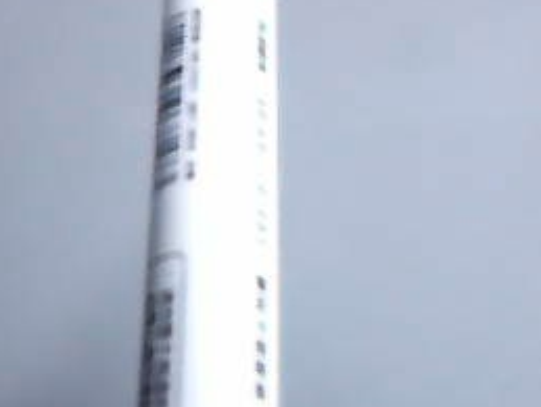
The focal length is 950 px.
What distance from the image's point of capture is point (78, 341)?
616 mm

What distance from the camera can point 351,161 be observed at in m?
0.50

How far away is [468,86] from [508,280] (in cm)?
11.1

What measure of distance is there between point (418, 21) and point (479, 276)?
0.469 ft

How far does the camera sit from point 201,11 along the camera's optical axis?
0.11 metres

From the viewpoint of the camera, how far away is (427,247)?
509 mm

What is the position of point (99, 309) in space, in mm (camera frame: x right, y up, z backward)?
(-107, -67, -599)

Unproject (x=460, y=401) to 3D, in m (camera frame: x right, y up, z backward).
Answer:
(0.111, -0.115, -0.547)

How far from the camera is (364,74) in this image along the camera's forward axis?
47.5 cm

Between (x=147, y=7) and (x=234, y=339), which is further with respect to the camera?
(x=147, y=7)

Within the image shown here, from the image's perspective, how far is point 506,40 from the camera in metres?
0.45

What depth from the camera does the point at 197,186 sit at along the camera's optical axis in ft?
0.34

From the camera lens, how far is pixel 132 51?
50.9 centimetres

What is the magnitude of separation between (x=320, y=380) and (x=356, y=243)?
0.331ft

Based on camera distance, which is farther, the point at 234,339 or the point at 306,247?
the point at 306,247

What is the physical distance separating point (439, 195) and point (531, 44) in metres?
0.09

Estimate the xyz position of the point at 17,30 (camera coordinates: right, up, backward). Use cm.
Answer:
(-13.7, 9.4, -52.4)

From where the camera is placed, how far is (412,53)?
1.518 feet

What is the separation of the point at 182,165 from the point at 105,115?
438 millimetres

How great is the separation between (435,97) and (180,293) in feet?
1.27
